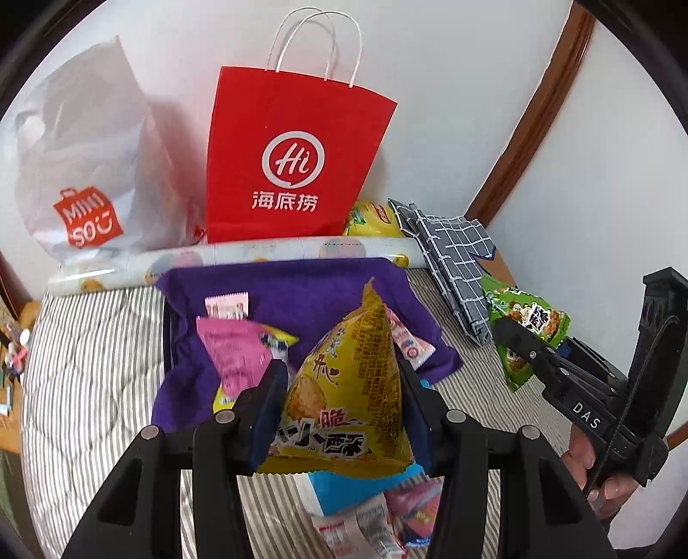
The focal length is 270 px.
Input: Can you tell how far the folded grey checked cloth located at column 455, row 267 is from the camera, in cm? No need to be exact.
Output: approx. 44 cm
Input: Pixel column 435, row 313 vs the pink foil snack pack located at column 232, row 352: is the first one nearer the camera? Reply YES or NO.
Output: NO
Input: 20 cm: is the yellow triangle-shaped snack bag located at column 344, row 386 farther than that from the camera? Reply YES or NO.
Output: NO
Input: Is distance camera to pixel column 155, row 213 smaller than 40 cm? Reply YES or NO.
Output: YES
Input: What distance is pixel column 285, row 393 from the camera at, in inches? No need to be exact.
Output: approx. 4 in
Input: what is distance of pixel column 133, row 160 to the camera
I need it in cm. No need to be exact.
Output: approx. 19 cm
